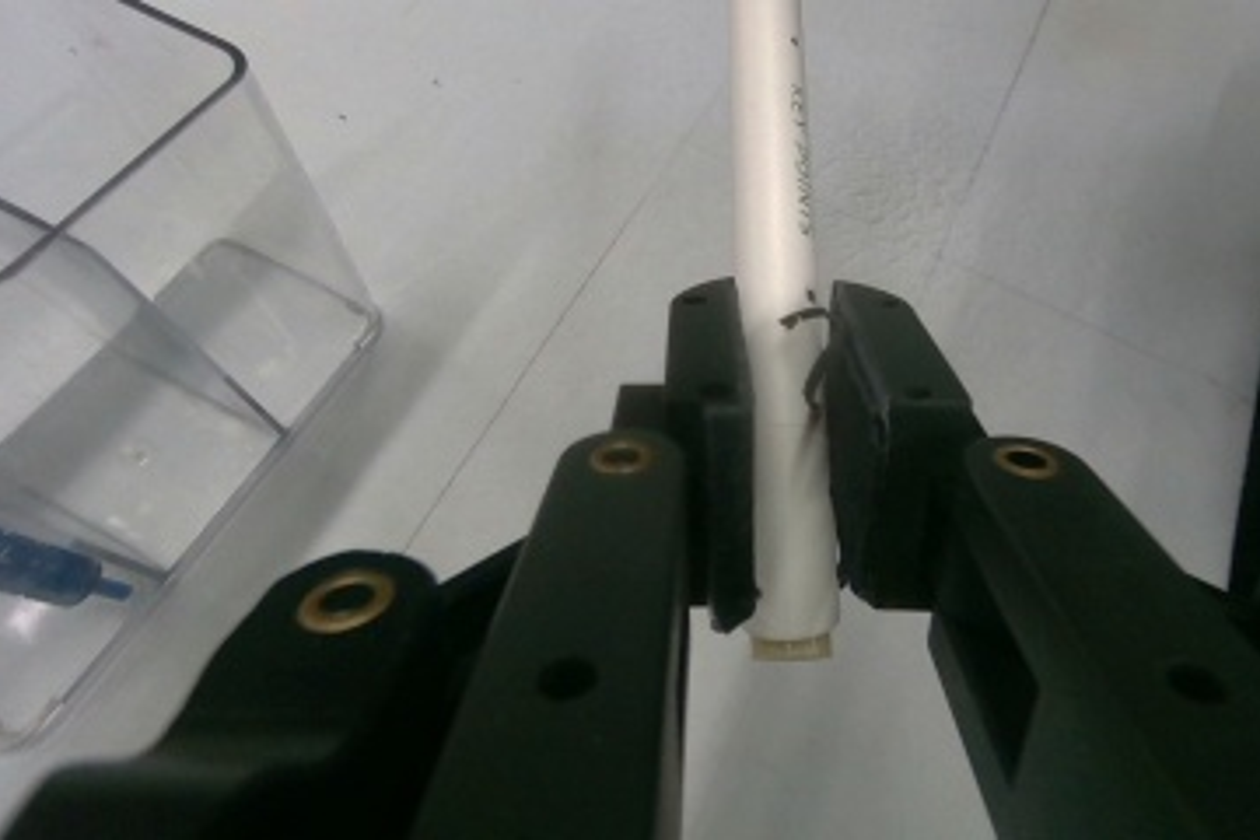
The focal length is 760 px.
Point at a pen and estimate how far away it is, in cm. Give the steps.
Location: (771, 176)
Edges: (742, 331), (823, 329)
Apparent span = √((823 - 742)² + (331 - 329)²) = 81 px
Actual span ≈ 1.0 cm
Depth = focal length · actual span / apparent span = 760 · 1.0 / 81 = 9.4 cm
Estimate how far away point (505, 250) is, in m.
0.225
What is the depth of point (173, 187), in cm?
12.9
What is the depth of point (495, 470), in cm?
19.7
